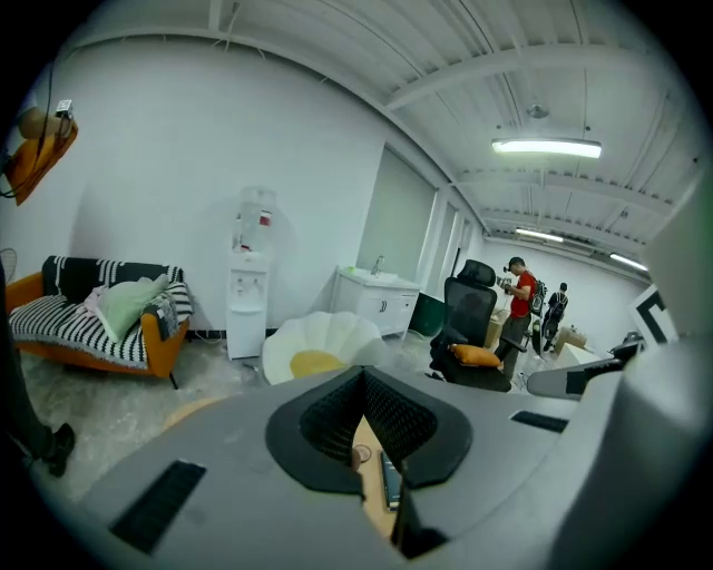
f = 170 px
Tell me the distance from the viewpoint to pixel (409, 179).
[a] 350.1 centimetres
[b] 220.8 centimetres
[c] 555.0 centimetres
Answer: b
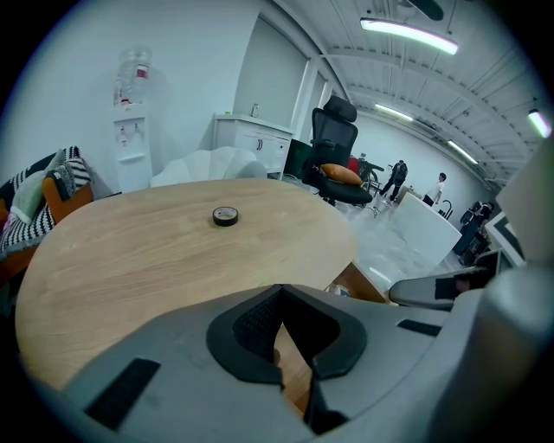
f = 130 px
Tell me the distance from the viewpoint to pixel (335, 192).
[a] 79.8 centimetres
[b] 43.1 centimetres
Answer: a
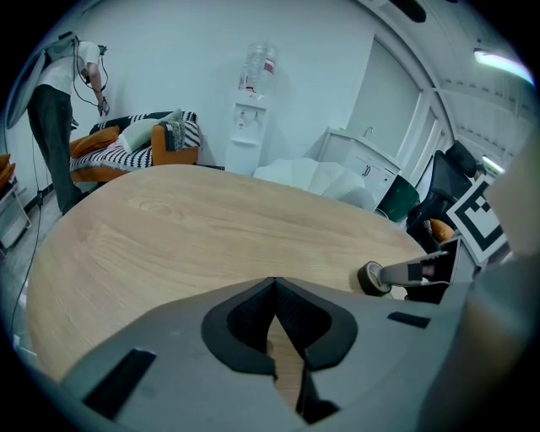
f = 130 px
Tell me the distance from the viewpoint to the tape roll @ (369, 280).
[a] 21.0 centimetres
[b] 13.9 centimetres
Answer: b
